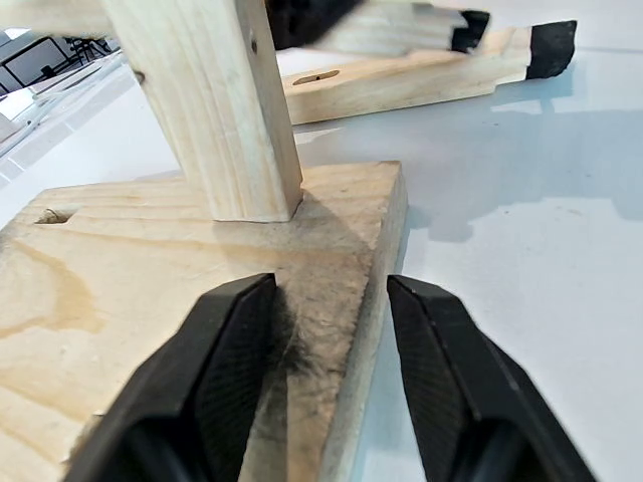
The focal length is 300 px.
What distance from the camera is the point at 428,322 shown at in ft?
0.214

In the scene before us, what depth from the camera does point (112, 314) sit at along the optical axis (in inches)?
4.70

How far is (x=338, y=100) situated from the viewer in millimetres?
220

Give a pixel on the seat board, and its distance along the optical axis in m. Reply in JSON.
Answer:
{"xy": [152, 271], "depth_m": 0.127}

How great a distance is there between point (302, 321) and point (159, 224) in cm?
9.7

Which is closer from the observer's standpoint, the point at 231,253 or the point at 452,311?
the point at 452,311

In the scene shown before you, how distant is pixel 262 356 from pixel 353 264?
1.57 inches

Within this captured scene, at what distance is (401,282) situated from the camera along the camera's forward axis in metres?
0.084

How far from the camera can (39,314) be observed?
0.132 m

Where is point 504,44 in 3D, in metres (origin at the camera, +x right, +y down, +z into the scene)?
(0.105, -0.130, 0.181)

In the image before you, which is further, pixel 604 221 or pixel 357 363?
pixel 604 221

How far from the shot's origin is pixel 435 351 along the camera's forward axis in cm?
6.2

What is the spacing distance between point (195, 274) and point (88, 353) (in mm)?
45

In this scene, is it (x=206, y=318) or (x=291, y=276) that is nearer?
(x=206, y=318)

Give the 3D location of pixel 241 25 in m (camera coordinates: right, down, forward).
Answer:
(-0.027, -0.074, 0.095)

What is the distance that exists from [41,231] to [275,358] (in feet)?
0.599

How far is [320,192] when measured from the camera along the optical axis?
127 millimetres

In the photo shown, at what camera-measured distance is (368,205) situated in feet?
0.383
